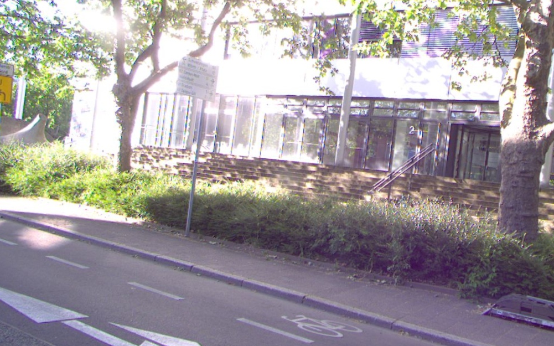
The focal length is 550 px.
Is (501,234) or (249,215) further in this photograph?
(249,215)

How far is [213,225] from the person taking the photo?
11.6 metres

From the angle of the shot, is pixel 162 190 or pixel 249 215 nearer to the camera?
pixel 249 215

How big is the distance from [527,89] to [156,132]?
90.5 feet

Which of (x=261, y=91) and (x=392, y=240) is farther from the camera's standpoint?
(x=261, y=91)

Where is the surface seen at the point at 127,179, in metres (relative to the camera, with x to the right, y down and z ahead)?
(-3.68, 0.17, 14.26)

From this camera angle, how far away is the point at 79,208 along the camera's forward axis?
14377 millimetres

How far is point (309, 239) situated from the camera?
10030mm

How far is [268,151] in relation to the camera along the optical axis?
28787 millimetres

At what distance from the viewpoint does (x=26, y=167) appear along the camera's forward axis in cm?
1606

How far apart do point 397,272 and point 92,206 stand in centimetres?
858

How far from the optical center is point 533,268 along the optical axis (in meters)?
7.41

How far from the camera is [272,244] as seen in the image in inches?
420

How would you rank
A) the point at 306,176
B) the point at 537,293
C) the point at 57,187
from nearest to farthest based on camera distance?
the point at 537,293 < the point at 57,187 < the point at 306,176

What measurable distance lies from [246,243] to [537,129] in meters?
5.84

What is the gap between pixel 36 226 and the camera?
1170cm

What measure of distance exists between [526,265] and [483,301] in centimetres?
81

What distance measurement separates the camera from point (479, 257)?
791 cm

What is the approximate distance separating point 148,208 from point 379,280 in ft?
20.1

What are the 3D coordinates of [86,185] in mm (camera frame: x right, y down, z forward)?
(-4703, 301, 14487)

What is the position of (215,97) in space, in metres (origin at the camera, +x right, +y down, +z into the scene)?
(-1.24, -1.53, 11.76)

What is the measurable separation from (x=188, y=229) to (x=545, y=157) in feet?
23.2

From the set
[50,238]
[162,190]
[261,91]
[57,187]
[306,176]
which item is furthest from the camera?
[261,91]
